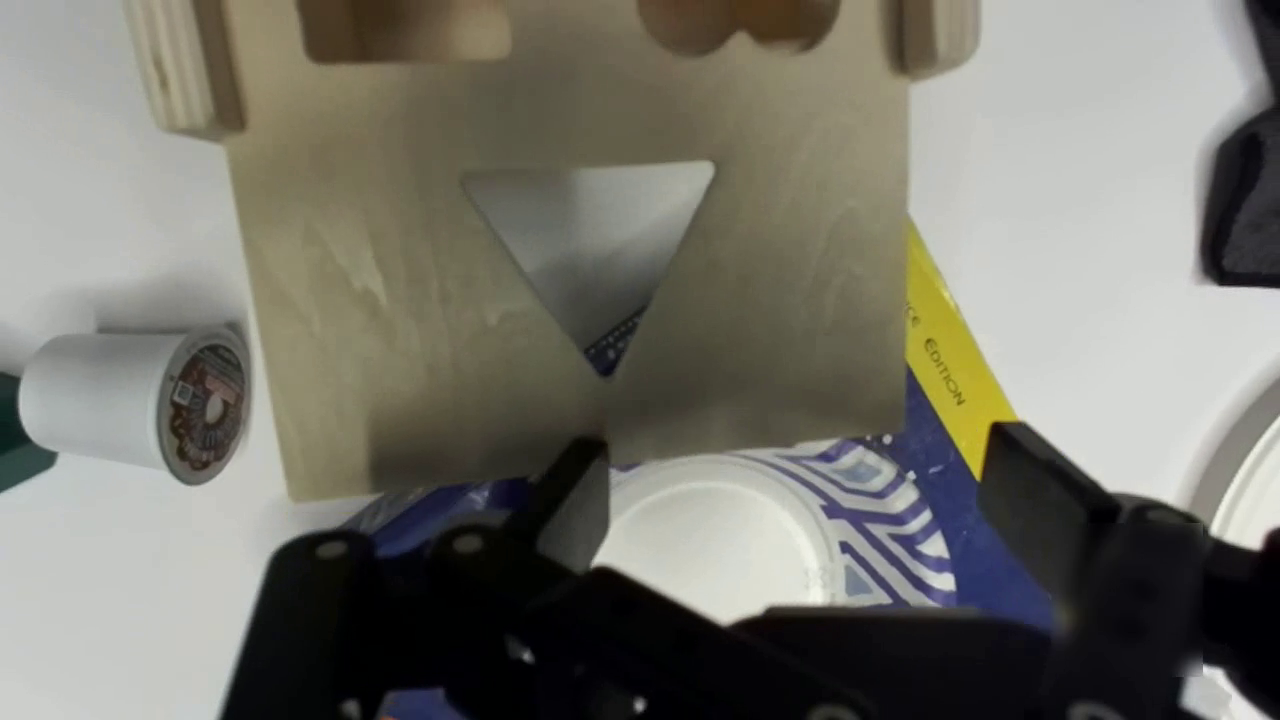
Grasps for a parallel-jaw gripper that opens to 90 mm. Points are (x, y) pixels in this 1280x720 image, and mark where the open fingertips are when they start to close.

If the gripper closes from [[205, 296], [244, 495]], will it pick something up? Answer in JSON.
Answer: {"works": true}

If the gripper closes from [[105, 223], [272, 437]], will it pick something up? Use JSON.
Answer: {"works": false, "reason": "slips"}

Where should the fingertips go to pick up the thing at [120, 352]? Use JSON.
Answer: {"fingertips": [[67, 292], [222, 505]]}

